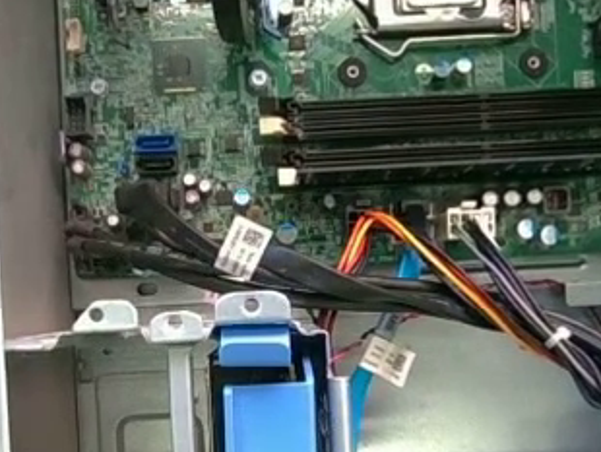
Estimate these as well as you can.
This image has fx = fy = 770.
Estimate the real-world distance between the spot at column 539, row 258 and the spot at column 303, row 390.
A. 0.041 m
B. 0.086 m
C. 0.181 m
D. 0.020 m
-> C
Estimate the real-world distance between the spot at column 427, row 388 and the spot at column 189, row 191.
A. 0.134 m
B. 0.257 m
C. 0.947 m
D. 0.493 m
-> A
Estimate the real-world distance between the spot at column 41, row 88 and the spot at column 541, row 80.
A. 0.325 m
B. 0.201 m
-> B
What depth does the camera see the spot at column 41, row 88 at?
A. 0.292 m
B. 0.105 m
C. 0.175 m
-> A
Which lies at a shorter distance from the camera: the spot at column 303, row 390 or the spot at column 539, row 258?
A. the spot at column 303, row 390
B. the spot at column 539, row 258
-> A
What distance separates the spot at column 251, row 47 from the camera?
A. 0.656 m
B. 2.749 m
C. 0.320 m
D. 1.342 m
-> C
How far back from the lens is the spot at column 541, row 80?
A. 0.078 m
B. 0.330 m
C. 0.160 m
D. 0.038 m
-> B
